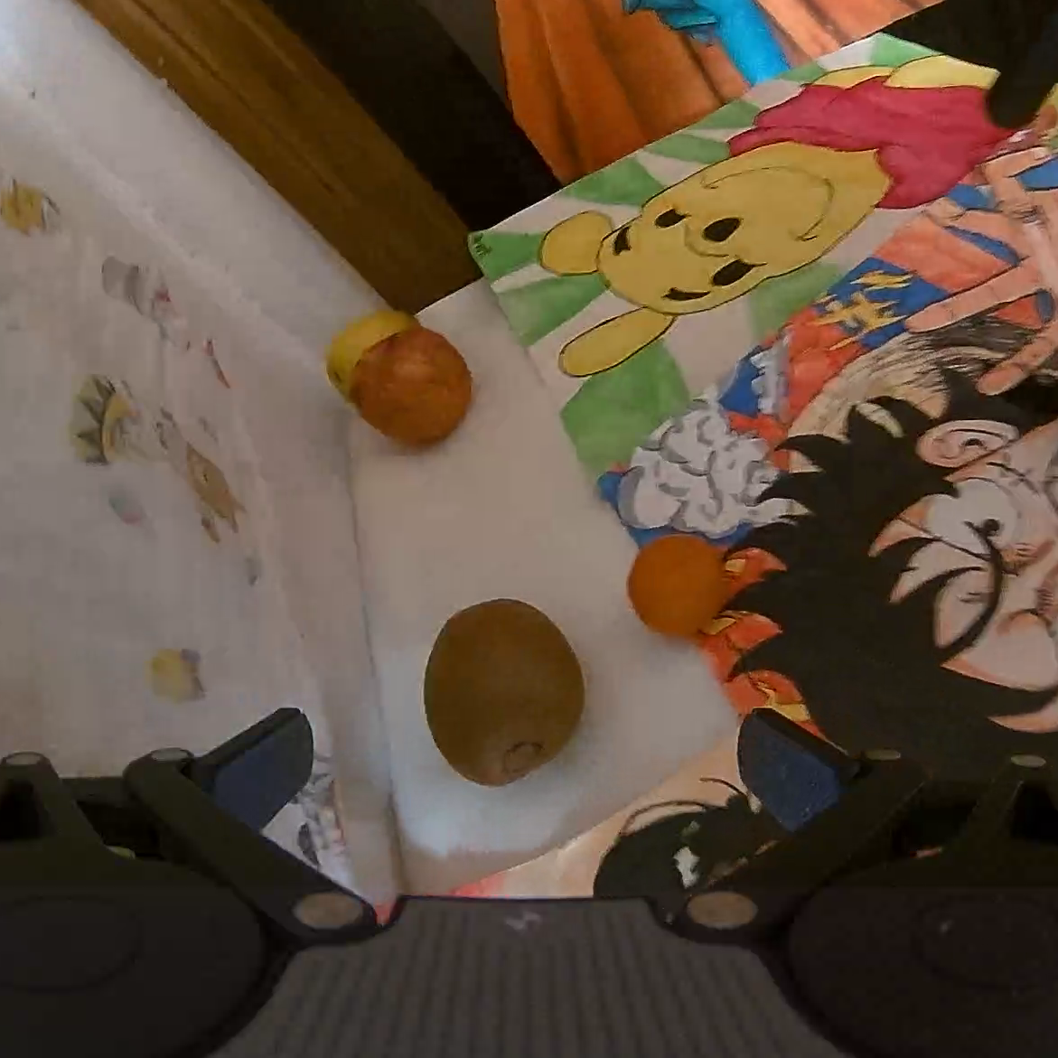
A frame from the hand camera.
Using clock directions with 12 straight ahead, is the yellow fruit at (363, 340) nearer 9 o'clock or 3 o'clock for someone behind the camera facing the same way?
a: 3 o'clock b: 9 o'clock
b: 9 o'clock
If the small orange at (675, 583) were turned to face toward the cartoon drawings, which way would it face in the image, right or left?
a: right b: left
a: right
In a copy of this image mirrored top-to-bottom, is the small orange at (675, 583) to the left or right of the cartoon drawings?
a: left b: right
a: left
When a scanner sweeps this picture from top to bottom, does it reach the cartoon drawings earlier than the yellow fruit at (363, 340)?
a: yes b: no
b: no
